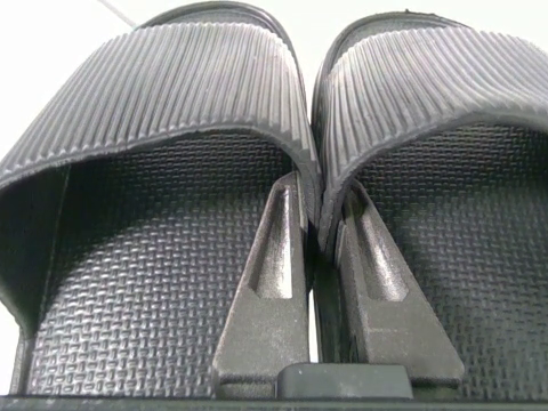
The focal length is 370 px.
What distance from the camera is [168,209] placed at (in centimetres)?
14.6

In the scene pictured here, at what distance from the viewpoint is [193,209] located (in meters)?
0.15

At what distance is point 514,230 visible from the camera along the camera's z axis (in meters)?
0.14

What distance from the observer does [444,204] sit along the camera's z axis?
145 millimetres

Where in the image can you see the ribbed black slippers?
(166, 126)

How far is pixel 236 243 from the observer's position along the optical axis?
14.2cm
